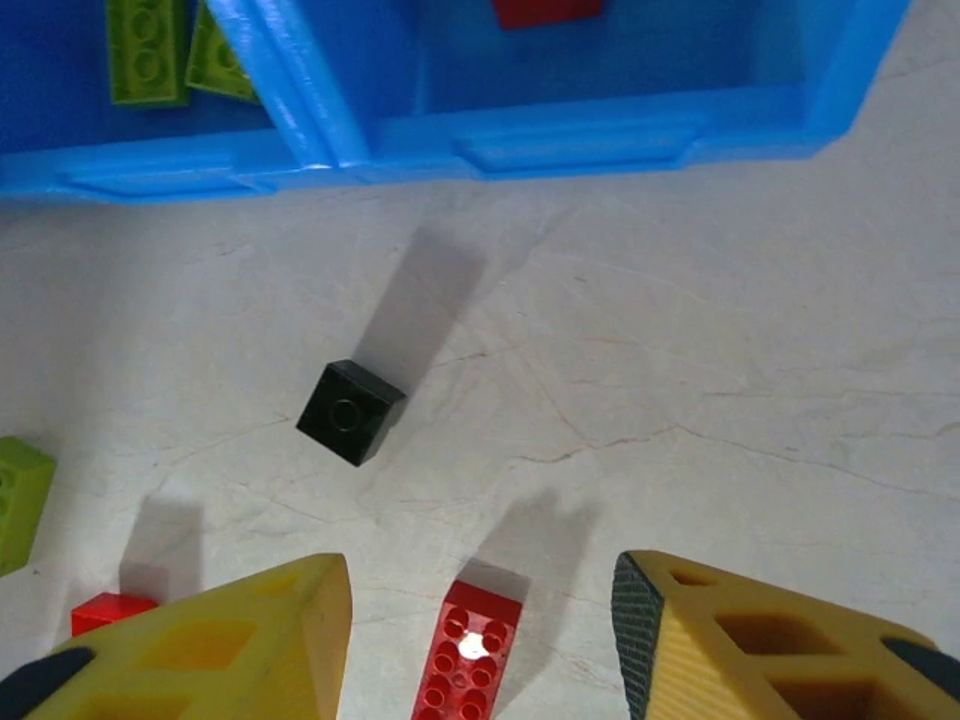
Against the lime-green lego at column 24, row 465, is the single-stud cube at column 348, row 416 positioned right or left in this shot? right
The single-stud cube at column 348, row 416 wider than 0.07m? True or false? False.
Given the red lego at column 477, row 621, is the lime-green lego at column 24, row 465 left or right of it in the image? left
